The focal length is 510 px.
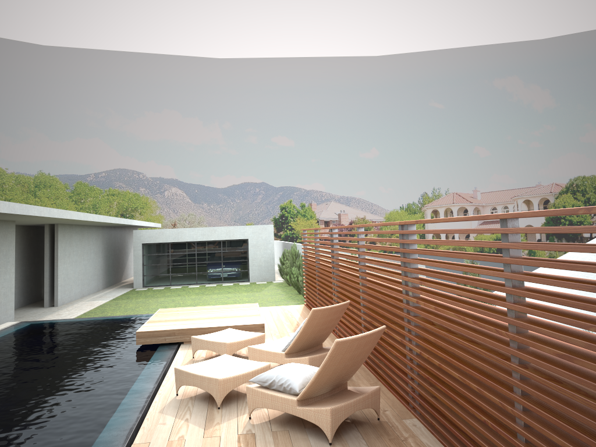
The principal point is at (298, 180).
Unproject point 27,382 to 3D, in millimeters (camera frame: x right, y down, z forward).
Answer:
(-3307, 2468, 6291)

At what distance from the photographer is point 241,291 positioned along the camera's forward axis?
21278mm

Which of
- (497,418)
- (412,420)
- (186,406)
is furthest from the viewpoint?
(186,406)

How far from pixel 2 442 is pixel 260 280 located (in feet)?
69.2

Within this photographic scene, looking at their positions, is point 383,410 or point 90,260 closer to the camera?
point 383,410

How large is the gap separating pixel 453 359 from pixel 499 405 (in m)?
0.54

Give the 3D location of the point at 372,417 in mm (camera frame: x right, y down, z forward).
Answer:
(672, 2126, 4619)

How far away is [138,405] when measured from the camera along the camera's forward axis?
5.24 meters

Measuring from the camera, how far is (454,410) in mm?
3731

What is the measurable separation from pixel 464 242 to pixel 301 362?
303 cm

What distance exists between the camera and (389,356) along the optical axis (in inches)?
209

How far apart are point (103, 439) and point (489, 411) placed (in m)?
3.17

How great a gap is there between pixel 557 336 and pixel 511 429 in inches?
36.9

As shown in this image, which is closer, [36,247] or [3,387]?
[3,387]

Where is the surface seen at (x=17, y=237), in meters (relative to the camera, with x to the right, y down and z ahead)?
(-10.22, 2.07, 18.71)

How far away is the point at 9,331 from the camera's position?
9994 mm

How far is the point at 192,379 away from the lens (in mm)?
5292

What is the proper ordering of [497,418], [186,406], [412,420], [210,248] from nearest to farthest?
[497,418] → [412,420] → [186,406] → [210,248]

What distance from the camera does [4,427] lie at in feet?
15.7

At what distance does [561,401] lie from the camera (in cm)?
254

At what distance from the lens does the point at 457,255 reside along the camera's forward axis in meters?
3.60

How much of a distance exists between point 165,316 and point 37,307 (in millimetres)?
11814

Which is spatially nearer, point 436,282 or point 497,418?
point 497,418
